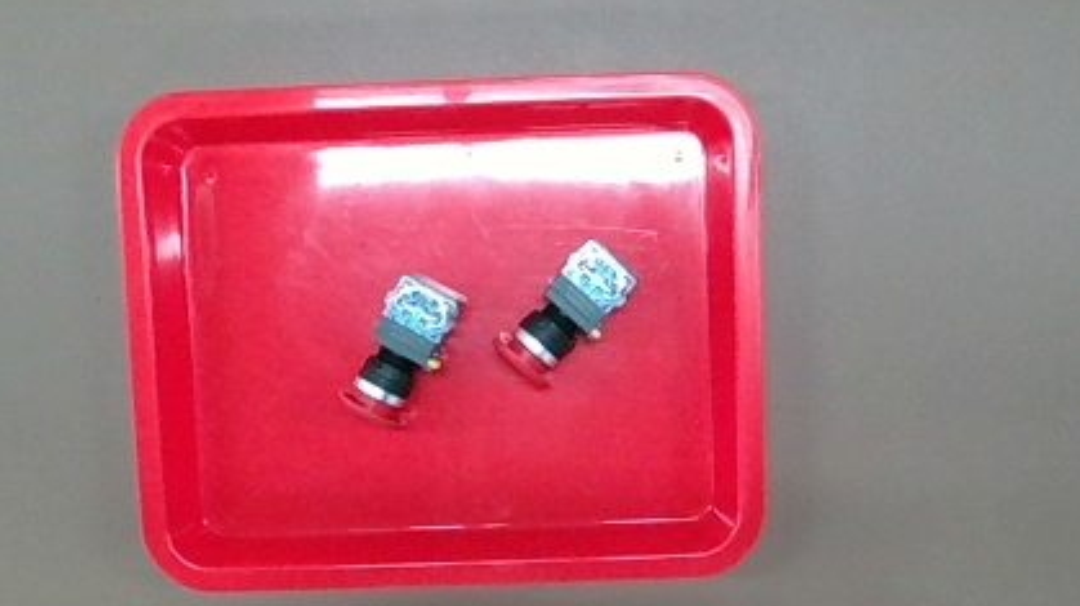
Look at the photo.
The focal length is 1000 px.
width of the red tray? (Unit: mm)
330
